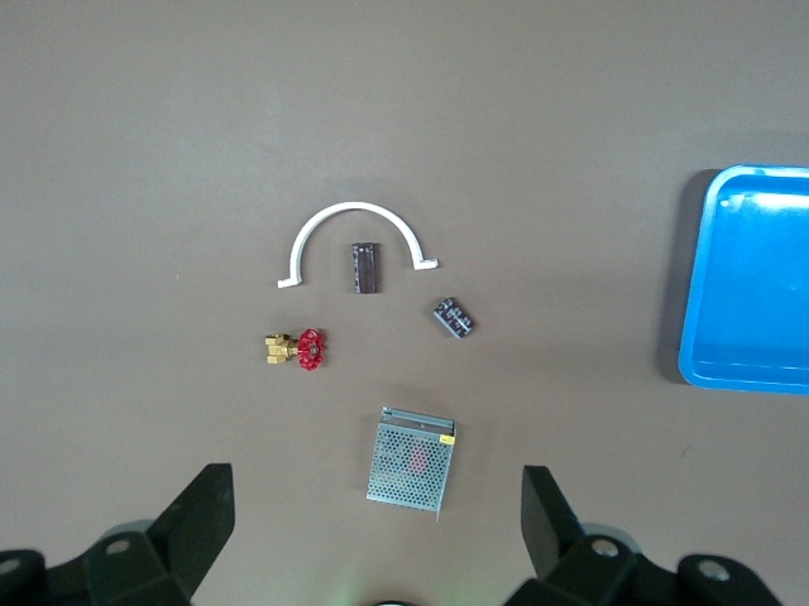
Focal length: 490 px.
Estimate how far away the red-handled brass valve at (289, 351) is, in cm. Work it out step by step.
Actual span ≈ 7.4 cm
Opposite edges: (268, 353), (326, 348)
Span in pixels = √((326 - 268)² + (353 - 348)²) = 58 px
Distance from the camera = focal length × actual span / span in pixels = 490 × 7.4 / 58 = 62.5 cm
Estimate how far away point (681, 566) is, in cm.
9.9
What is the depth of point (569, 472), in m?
0.657
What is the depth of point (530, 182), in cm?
59.1
